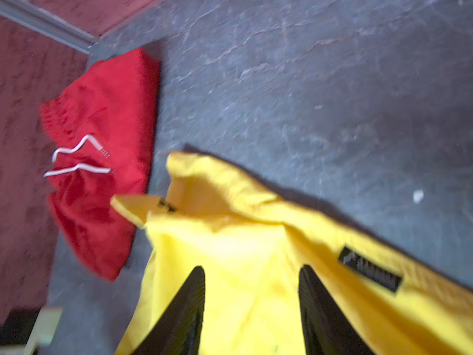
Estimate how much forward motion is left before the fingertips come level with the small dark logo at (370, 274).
3.7 cm
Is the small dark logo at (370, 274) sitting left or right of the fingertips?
right
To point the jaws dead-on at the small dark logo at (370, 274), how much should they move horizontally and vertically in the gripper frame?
right by 8.5 cm, down by 4.9 cm
